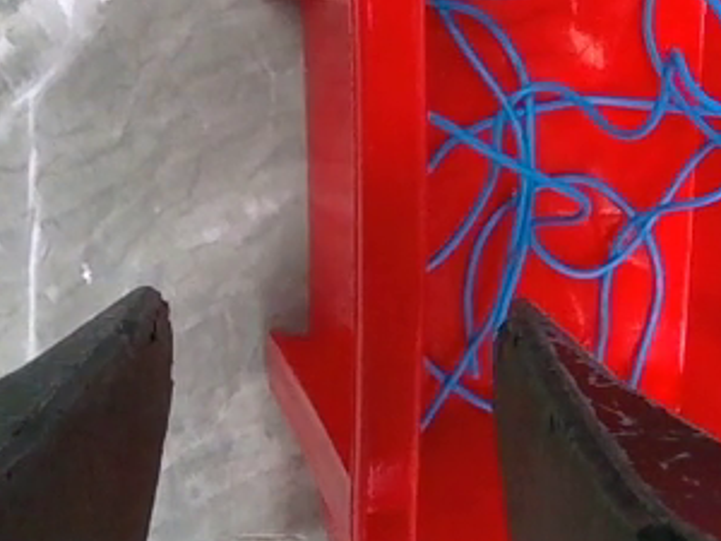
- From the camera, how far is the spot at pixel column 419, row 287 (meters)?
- It's about 0.16 meters away.
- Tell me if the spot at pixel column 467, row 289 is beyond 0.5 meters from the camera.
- nope
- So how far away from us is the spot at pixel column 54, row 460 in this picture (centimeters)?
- Roughly 10 centimeters.
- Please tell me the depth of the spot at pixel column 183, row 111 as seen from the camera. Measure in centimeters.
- The camera is 22 centimeters from the spot at pixel column 183, row 111.
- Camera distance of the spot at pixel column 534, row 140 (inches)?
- Roughly 9 inches.
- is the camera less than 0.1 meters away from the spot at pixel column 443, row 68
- nope
